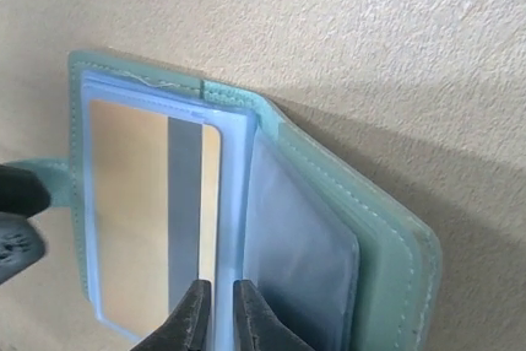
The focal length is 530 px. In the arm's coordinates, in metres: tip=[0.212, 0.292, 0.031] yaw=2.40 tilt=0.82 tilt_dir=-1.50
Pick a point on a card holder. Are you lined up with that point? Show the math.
Card holder: at (380, 309)
Spot straight below the gripper: (263, 265)
Error right in the picture ≈ 0.049 m
Error up in the picture ≈ 0.014 m, after correcting for the viewing angle (in raw pixels, the point is below the landing spot)
Picture right, in the arm's axes = (cos(yaw), sin(yaw)) = (cos(2.40), sin(2.40)) = (-0.737, 0.675)
Picture up, in the arm's axes = (-sin(yaw), cos(yaw)) = (-0.675, -0.737)
Move = error right × picture right + error up × picture up = 0.049 × (-0.737, 0.675) + 0.014 × (-0.675, -0.737) = (-0.046, 0.023) m
New position = tip + move = (0.212, 0.292) + (-0.046, 0.023) = (0.166, 0.315) m
Distance to move = √((-0.046)² + 0.023²) = 0.051 m
Lined up (within 0.02 m)? 0.051 ≥ 0.02, so no
